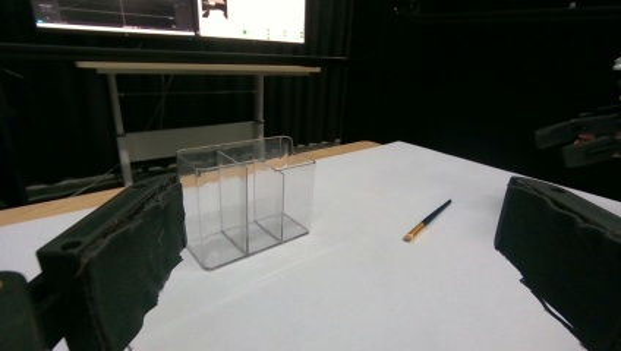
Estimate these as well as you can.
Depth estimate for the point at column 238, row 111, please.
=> I'd say 217.1 cm.
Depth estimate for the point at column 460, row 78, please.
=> I'd say 129.3 cm.
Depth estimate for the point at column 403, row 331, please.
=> I'd say 24.4 cm.
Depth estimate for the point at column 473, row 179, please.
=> I'd say 57.3 cm.
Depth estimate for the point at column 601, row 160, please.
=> I'd say 34.1 cm.
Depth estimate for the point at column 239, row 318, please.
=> I'd say 24.7 cm.
